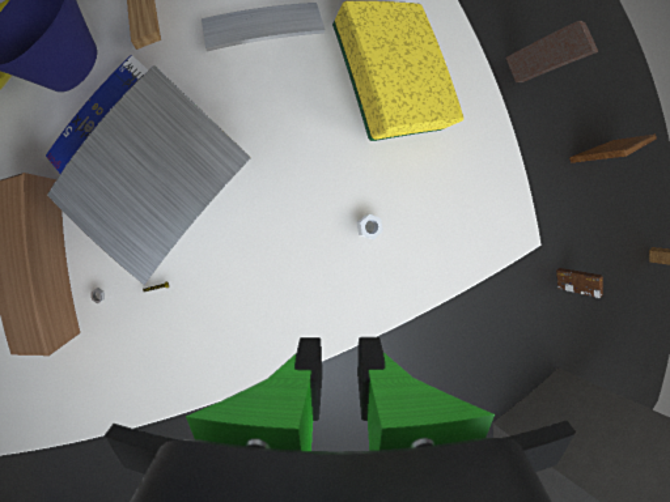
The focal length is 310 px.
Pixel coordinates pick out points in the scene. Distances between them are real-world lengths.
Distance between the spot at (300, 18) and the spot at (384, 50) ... 0.07 meters
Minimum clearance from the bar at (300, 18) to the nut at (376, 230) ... 0.15 meters
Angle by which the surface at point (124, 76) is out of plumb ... 90°
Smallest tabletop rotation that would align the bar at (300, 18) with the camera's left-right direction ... 15°
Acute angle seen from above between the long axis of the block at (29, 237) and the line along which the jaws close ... 86°
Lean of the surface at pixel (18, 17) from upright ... 9°
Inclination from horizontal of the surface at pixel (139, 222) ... 10°
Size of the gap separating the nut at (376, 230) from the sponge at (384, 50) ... 0.06 meters
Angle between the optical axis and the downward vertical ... 16°
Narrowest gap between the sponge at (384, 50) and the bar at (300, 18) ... 0.01 meters
